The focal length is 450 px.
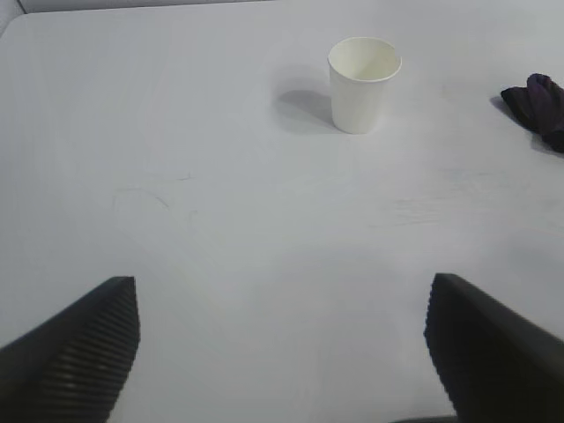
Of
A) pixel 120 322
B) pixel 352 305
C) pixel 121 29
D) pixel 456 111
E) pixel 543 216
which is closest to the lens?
pixel 120 322

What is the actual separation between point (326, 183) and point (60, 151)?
29.0 centimetres

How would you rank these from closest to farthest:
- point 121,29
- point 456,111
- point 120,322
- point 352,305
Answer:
1. point 120,322
2. point 352,305
3. point 456,111
4. point 121,29

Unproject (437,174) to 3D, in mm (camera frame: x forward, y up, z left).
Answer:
(472, 27, -155)

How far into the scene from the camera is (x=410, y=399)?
34.6 centimetres

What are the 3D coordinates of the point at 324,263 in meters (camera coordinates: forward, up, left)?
(0.414, -0.057, -0.034)

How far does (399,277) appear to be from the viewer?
15.93 inches

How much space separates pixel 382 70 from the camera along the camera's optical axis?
48.1cm

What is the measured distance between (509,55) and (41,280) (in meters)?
0.586

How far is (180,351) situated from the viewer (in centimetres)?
37.0

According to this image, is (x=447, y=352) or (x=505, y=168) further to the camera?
(x=505, y=168)

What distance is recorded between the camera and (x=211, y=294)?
397mm

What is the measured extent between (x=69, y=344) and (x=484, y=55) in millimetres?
612

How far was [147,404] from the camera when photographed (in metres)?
0.347

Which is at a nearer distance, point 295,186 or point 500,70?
point 295,186

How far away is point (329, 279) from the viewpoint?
404 mm

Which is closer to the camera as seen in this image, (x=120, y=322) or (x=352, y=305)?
(x=120, y=322)

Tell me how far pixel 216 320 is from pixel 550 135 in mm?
389

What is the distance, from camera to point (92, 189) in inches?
18.38

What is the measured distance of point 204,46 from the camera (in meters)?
0.602

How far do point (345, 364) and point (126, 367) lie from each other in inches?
10.86

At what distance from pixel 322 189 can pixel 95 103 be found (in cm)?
29.3

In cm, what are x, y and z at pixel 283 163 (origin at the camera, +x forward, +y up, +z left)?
(48.3, 3.9, 0.5)
